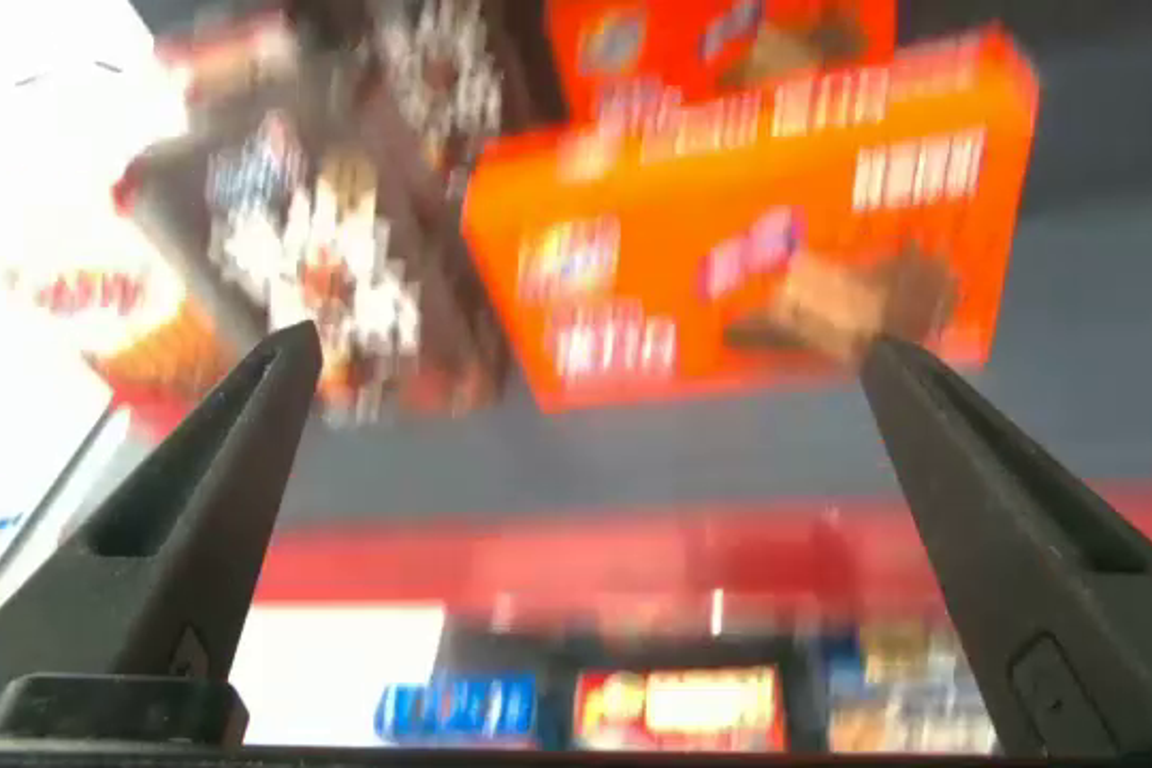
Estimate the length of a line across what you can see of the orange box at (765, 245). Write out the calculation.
Actual size: about 17.5 cm
Endpoints: (497, 306), (1019, 188)
Apparent size = sqrt((1019 - 497)^2 + (306 - 188)^2) = 535 px
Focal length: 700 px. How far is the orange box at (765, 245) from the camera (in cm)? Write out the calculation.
Depth = focal length * actual size / apparent size = 700 * 17.5 / 535 = 22.9 cm
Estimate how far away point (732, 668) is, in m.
0.61
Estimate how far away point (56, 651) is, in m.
0.07
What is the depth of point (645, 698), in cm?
53.7
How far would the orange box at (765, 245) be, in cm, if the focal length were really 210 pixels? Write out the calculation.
Depth = focal length * actual size / apparent size = 210 * 17.5 / 535 = 6.9 cm
